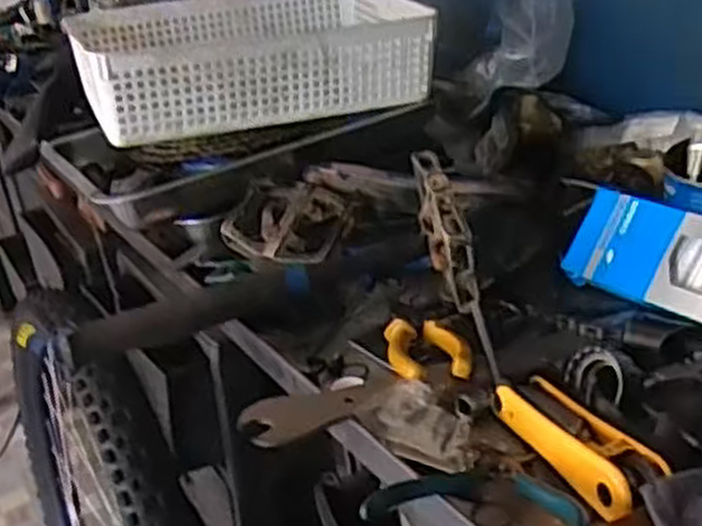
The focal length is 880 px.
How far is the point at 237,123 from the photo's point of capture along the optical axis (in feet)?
2.577

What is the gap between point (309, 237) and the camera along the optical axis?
75.2 cm

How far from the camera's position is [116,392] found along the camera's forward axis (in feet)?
3.030

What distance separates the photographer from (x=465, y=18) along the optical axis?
94.9 centimetres

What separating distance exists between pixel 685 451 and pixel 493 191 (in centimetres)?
31.7

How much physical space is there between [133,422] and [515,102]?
1.638ft

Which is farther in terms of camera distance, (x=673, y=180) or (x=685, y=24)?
(x=685, y=24)

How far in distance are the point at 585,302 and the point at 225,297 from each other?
26.2 centimetres

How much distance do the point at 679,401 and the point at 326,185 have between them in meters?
0.383

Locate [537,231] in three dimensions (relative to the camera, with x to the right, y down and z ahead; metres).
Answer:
(0.150, -0.025, 0.709)

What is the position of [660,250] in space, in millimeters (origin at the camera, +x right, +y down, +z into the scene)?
(209, -8, 598)

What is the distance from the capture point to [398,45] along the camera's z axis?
816 mm

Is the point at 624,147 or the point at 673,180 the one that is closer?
the point at 673,180

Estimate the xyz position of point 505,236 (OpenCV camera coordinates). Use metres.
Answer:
(0.114, -0.020, 0.651)

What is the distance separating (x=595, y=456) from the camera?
0.444m

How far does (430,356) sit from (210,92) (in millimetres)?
327

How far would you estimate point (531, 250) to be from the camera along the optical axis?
2.265ft

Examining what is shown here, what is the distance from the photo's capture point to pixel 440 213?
57.9 cm

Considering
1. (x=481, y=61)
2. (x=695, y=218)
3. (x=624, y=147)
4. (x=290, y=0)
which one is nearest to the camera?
(x=695, y=218)

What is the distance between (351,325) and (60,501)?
87.0cm

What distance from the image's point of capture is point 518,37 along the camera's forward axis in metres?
0.832

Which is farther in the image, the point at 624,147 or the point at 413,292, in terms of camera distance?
the point at 624,147

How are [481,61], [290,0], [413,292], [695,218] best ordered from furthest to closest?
1. [290,0]
2. [481,61]
3. [413,292]
4. [695,218]
